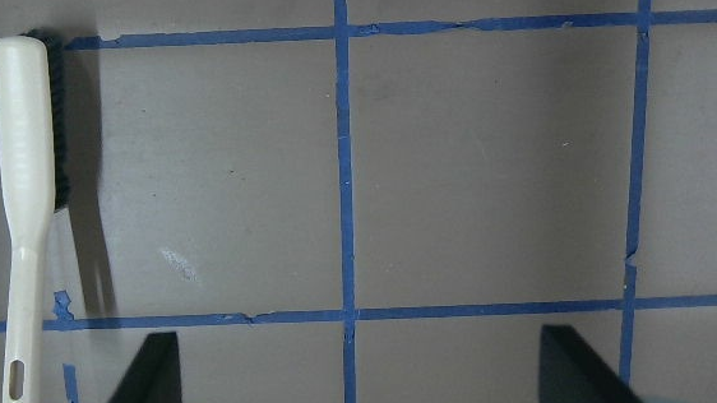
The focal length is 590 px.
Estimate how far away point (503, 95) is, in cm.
47.4
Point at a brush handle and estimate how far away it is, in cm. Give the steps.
Location: (23, 325)
Edge pixels: (6, 331), (40, 332)
Span in pixels = √((40 − 6)² + (332 − 331)²) = 34 px
Real span ≈ 2.4 cm
Distance = focal length × real span / span in pixels = 590 × 2.4 / 34 = 41.6 cm
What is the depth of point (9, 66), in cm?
42.2
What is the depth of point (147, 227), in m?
0.496
